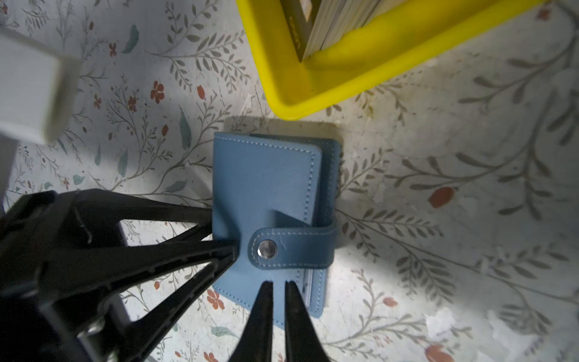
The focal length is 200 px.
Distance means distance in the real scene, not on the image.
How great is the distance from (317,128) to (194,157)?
0.100m

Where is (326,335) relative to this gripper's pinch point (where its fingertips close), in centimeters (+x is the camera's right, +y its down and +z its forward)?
(2.9, 4.6, 3.7)

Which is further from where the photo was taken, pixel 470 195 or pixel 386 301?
pixel 386 301

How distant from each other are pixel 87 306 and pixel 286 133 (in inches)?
4.52

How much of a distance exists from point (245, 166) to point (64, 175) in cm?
29.6

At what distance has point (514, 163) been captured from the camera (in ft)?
0.274

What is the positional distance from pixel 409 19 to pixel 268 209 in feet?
0.351

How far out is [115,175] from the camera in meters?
0.211

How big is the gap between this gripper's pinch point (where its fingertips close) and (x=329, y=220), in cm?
4.2

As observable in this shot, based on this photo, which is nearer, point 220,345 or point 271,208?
point 271,208

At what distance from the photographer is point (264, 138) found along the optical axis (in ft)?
0.364

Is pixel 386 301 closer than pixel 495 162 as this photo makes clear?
No

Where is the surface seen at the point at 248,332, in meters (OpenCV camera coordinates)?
(-0.010, 0.047, 0.066)

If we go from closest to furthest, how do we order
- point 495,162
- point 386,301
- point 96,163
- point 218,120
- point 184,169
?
point 495,162
point 386,301
point 218,120
point 184,169
point 96,163

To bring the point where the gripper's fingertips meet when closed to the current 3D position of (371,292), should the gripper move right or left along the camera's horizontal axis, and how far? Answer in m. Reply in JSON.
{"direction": "right", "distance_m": 0.052}

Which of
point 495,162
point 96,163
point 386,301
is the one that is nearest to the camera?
point 495,162

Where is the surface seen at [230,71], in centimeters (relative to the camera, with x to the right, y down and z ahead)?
(-3.3, -6.5, 13.5)

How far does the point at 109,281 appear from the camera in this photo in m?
0.083

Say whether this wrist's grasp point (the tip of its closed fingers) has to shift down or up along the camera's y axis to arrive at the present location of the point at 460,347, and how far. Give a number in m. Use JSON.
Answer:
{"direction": "down", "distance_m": 0.029}

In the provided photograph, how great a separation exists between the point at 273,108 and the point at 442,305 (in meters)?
0.122

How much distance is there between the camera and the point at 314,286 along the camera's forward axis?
12.1cm

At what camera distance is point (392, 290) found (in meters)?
0.111

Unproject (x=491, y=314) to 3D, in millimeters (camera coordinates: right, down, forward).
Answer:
(98, 59, 94)

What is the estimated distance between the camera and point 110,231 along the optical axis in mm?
117

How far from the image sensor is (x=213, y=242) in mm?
117

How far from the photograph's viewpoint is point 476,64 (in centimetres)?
8.4

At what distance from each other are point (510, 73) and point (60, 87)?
0.165 metres
